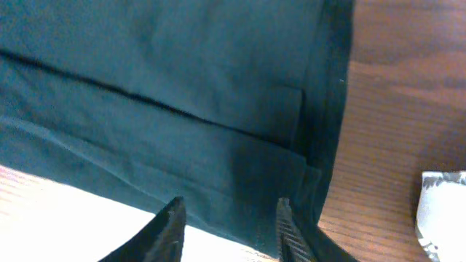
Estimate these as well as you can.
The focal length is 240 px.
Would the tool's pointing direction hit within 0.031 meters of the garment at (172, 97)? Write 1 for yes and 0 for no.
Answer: 0
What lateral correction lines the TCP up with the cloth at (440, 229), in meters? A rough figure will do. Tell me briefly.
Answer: For the cloth at (440, 229): 0.11 meters right.
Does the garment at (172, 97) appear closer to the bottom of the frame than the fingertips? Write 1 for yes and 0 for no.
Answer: 0.
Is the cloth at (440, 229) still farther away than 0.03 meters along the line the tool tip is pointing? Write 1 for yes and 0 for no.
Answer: 0
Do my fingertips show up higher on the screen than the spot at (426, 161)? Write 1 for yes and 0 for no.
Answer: 0.
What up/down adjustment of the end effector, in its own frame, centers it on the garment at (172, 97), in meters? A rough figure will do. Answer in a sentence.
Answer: The gripper should go 0.03 meters up.
